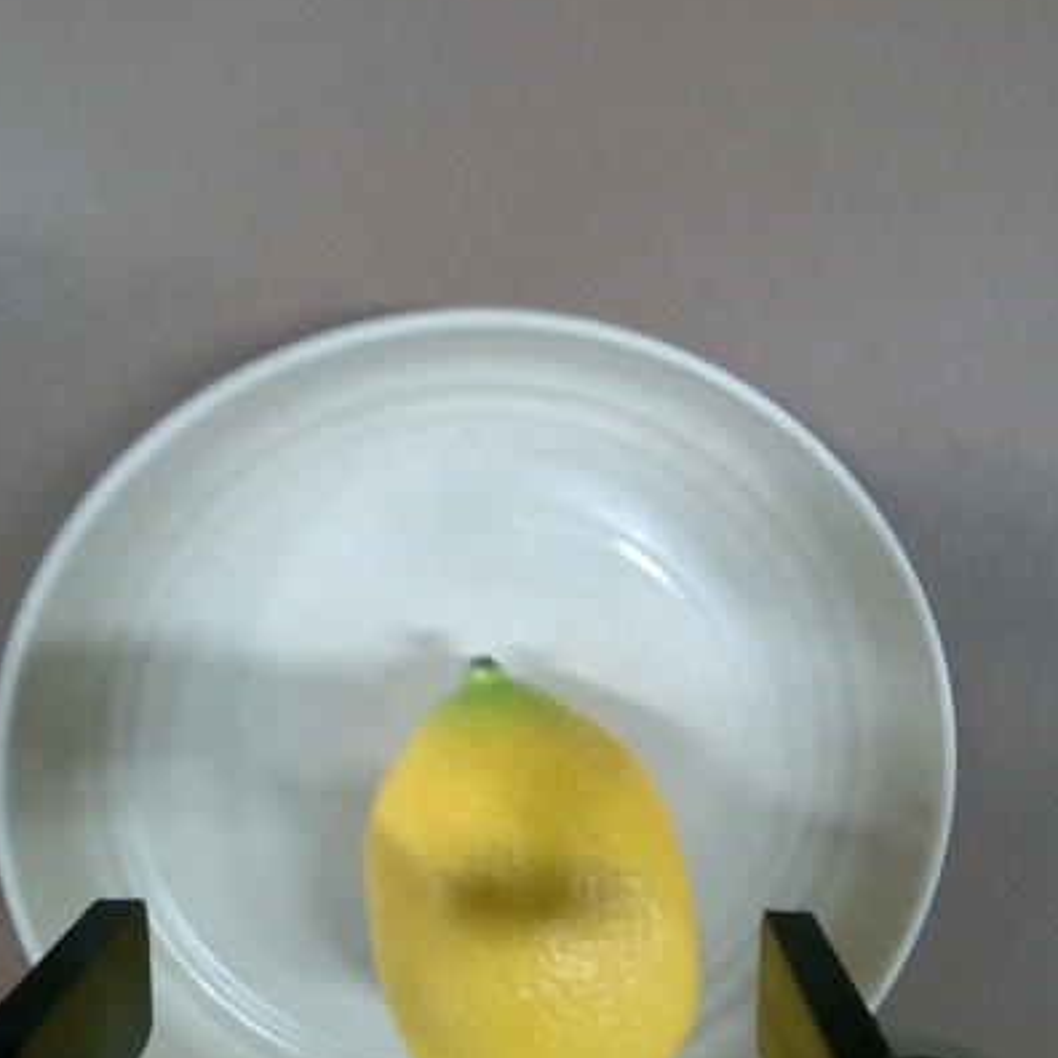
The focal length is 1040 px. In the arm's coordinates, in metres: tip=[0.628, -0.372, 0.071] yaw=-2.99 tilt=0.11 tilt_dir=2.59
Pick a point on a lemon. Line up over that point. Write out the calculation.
Lemon: pixel (530, 909)
Where the gripper would land: (454, 911)
Offset right in the image ≈ 0.013 m
Offset up in the image ≈ 0.001 m
Image right, in the arm's axes = (cos(yaw), sin(yaw)) = (cos(-2.99), sin(-2.99)) = (-0.989, -0.151)
Image up, in the arm's axes = (-sin(yaw), cos(yaw)) = (0.151, -0.989)
Move = offset right * image right + offset up * image up = 0.013 * (-0.989, -0.151) + 0.001 * (0.151, -0.989) = (-0.013, -0.003) m
Goal = tip + move = (0.628, -0.372) + (-0.013, -0.003) = (0.615, -0.375) m
Distance to move = sqrt((-0.013)^2 + (-0.003)^2) = 0.013 m
Lined up already (within 0.02 m)? 0.013 < 0.02, so yes
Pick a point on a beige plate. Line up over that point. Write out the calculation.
Beige plate: pixel (329, 530)
Where the gripper would land: (454, 911)
Offset right in the image ≈ -0.023 m
Offset up in the image ≈ 0.062 m
Image right, in the arm's axes = (cos(yaw), sin(yaw)) = (cos(-2.99), sin(-2.99)) = (-0.989, -0.151)
Image up, in the arm's axes = (-sin(yaw), cos(yaw)) = (0.151, -0.989)
Move = offset right * image right + offset up * image up = -0.023 * (-0.989, -0.151) + 0.062 * (0.151, -0.989) = (0.032, -0.058) m
Goal = tip + move = (0.628, -0.372) + (0.032, -0.058) = (0.660, -0.430) m
Distance to move = sqrt(0.032^2 + (-0.058)^2) = 0.066 m
Lined up already (within 0.02 m)? 0.066 >= 0.02, so no
